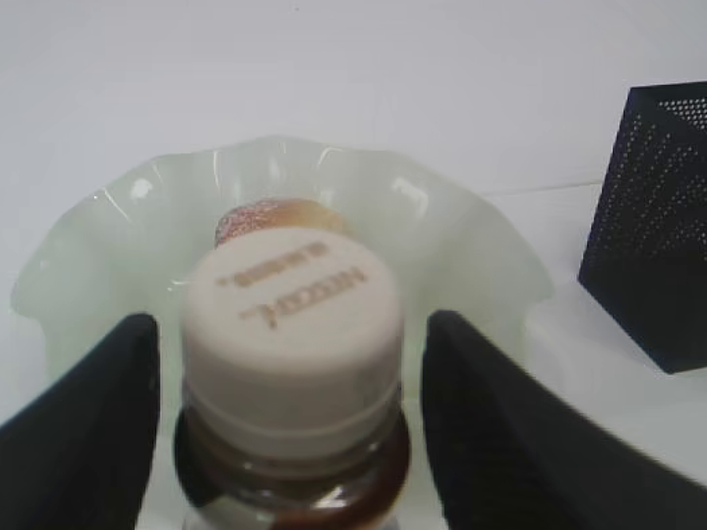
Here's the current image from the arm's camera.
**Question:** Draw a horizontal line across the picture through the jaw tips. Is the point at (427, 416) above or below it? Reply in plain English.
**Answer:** In the picture, the point at (427, 416) is below the jaw tips.

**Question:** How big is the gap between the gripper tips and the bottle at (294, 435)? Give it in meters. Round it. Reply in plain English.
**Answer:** Roughly 0.04 m.

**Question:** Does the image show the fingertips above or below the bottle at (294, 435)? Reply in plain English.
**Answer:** The fingertips appear above the bottle at (294, 435) in the image.

